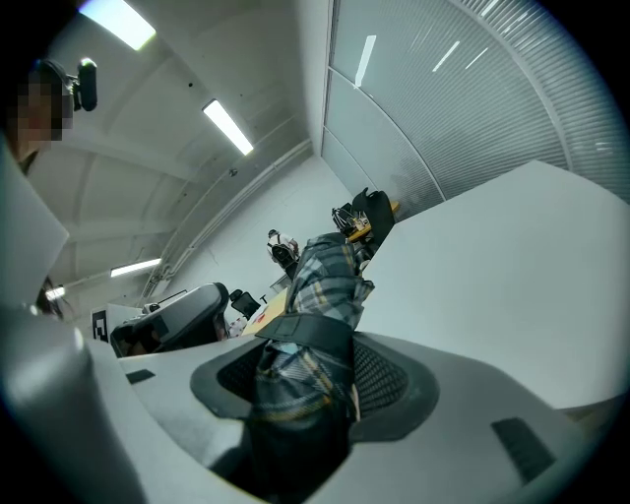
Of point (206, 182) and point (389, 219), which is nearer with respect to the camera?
point (389, 219)

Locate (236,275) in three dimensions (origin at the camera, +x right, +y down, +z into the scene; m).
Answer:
(-2.072, 0.503, 3.628)

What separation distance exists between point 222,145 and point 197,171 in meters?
0.775

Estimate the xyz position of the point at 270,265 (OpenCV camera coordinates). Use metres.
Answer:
(-1.113, 0.229, 3.551)

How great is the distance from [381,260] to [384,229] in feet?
2.081

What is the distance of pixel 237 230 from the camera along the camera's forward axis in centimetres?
346.7

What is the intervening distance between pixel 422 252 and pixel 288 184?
3.372 metres

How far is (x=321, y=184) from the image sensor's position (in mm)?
3200

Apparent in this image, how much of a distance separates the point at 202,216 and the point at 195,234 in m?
0.550

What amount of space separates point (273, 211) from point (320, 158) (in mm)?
1657

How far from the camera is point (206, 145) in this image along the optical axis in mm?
2018

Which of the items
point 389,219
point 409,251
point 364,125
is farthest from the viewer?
point 364,125

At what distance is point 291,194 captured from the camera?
10.771 ft

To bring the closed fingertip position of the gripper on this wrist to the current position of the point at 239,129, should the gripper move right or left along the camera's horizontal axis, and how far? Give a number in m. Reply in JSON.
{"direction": "left", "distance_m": 0.999}

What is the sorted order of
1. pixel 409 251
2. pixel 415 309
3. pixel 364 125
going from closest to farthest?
pixel 415 309 → pixel 409 251 → pixel 364 125

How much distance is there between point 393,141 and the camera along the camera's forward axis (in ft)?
3.770

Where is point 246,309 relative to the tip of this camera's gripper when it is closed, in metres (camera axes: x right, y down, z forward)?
(-1.495, 1.114, 2.862)

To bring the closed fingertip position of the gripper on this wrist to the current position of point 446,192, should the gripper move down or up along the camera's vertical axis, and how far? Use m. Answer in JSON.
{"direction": "up", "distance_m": 0.622}

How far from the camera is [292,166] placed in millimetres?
3182

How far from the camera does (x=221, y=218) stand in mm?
3040

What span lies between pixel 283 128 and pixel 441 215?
3.385 m

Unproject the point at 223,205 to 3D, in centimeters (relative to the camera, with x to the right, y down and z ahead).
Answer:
(-225.4, -125.0, 322.0)

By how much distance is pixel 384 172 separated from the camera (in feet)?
5.388

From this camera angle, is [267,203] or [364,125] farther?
[267,203]

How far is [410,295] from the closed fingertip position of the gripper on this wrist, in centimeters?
41.0

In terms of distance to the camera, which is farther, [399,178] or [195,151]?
[195,151]

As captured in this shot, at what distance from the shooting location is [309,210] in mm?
3319
